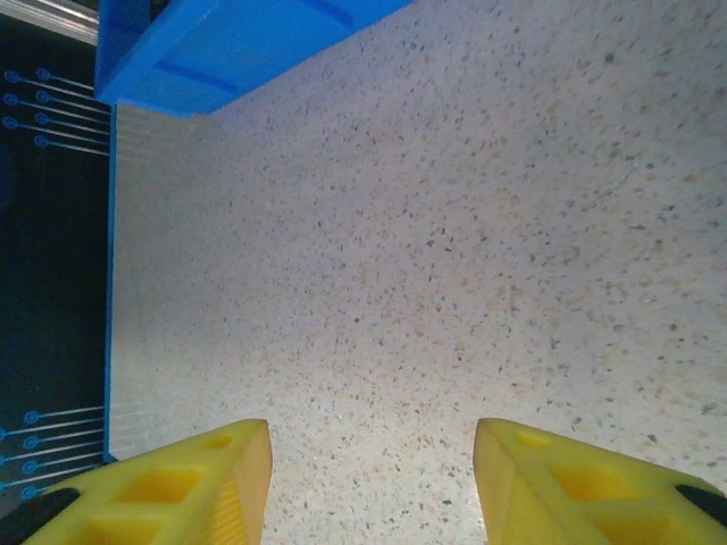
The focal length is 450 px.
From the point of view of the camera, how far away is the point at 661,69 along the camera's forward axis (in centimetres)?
15.9

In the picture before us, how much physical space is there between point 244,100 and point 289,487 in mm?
320

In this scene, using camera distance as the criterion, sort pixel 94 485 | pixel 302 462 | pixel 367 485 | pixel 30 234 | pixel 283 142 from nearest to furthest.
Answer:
pixel 94 485, pixel 367 485, pixel 302 462, pixel 283 142, pixel 30 234

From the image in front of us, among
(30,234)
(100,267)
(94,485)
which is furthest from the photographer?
(100,267)

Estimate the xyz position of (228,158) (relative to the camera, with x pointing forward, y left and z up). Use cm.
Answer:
(40.8, 12.5, 10.9)

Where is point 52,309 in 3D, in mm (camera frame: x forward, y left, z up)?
(693, 492, -51)

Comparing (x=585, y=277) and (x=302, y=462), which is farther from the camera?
(x=302, y=462)

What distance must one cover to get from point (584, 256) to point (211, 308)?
34.0cm

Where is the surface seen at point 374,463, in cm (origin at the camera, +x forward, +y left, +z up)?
(25.7, -0.5, -10.8)

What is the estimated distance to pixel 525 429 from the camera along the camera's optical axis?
0.270 ft

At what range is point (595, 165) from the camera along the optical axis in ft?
0.57

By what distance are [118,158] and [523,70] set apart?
2.214 feet

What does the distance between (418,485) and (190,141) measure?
0.42 m

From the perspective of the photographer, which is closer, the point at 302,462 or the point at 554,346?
the point at 554,346

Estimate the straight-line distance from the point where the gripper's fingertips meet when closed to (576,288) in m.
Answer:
0.12

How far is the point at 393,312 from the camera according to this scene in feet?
0.82

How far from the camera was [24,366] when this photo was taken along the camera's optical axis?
0.66m

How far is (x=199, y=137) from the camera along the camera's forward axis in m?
0.46

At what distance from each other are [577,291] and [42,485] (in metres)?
0.82

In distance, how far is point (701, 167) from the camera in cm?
15.0

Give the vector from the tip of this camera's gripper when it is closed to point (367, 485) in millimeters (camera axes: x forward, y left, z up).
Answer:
(167, 0, -88)

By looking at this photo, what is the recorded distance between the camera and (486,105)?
0.21 m

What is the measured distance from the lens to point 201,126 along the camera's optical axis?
0.46m

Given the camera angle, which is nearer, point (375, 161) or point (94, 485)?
point (94, 485)

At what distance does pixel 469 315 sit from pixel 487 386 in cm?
3.4

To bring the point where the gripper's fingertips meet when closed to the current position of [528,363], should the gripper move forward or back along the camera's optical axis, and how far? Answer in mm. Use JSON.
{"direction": "forward", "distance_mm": 98}

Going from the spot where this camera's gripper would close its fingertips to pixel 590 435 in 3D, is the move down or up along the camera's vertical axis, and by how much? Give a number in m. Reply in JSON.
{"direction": "down", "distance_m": 0.027}
